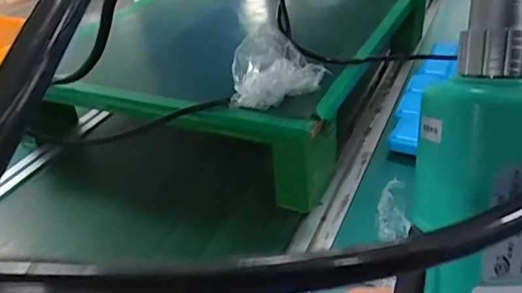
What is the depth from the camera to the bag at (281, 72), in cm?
59.0
